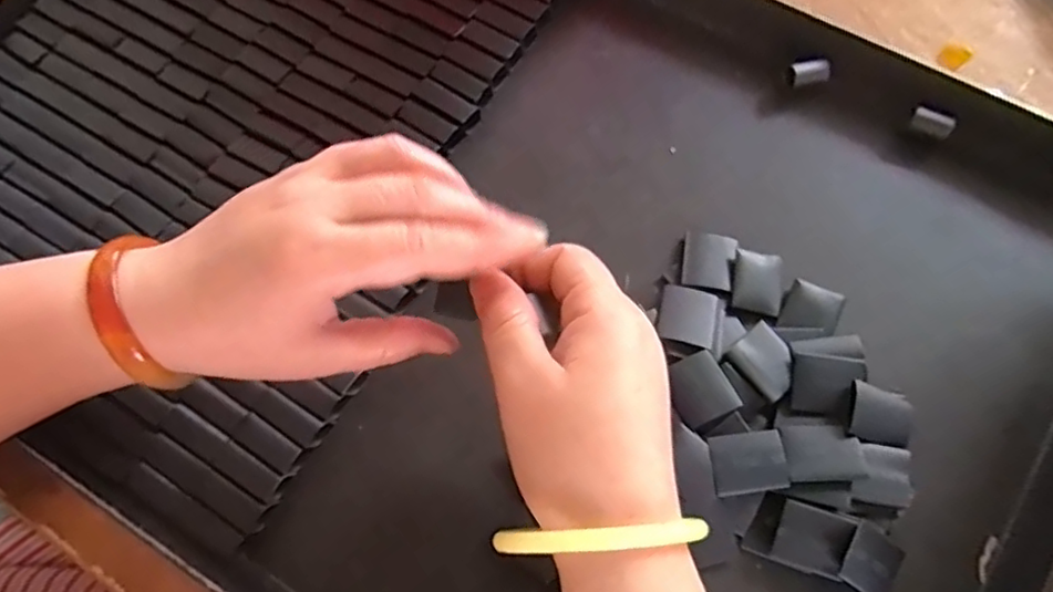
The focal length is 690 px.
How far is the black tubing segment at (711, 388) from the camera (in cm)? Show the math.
Edge pixels: (703, 350), (704, 436)
Real span ≈ 3.9 cm
Span in the image = √((704 − 703)² + (436 − 350)²) = 86 px
Depth = focal length × real span ÷ span in the image = 690 × 3.9 ÷ 86 = 31.3 cm
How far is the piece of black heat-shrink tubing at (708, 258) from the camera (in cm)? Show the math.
Edge pixels: (712, 233), (703, 289)
Real span ≈ 2.8 cm
Span in the image = √((712 − 703)² + (289 − 233)²) = 57 px
Depth = focal length × real span ÷ span in the image = 690 × 2.8 ÷ 57 = 33.9 cm
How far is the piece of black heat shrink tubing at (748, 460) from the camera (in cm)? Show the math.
Edge pixels: (712, 470), (786, 457)
Real span ≈ 3.3 cm
Span in the image = √((786 − 712)² + (470 − 457)²) = 75 px
Depth = focal length × real span ÷ span in the image = 690 × 3.3 ÷ 75 = 30.4 cm
